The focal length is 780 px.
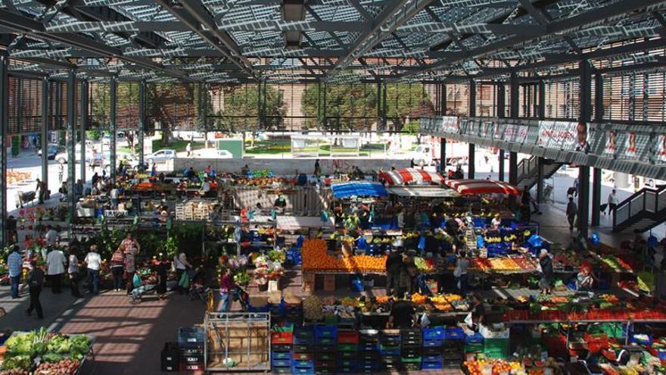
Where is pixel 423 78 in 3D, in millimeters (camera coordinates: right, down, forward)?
(4682, -5642, 40406)

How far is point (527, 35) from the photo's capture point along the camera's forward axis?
1458cm

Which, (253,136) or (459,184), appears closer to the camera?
(459,184)

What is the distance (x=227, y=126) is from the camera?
147 feet

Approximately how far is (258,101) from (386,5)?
32.2m

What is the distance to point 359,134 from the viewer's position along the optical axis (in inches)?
2474

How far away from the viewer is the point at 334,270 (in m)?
17.8

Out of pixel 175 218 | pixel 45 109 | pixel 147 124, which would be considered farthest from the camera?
pixel 147 124

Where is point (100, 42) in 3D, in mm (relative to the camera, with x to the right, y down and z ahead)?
(-5493, -3430, 18422)

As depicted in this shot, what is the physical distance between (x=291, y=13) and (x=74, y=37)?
18.0ft

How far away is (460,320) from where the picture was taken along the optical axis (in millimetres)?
13461

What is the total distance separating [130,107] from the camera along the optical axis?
166ft

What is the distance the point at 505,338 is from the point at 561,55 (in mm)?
11546

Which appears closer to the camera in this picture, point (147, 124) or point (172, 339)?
point (172, 339)

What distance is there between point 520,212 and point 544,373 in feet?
50.1

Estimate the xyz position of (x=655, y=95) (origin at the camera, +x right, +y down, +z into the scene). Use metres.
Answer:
(12.32, -3.49, 29.78)

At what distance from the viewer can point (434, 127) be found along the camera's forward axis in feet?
128

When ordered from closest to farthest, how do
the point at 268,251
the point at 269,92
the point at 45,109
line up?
1. the point at 268,251
2. the point at 45,109
3. the point at 269,92

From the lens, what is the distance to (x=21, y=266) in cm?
1692

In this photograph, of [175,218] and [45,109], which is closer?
[175,218]

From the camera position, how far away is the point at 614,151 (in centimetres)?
1673

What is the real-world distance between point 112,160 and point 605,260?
24.8 meters

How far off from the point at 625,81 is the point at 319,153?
100 feet
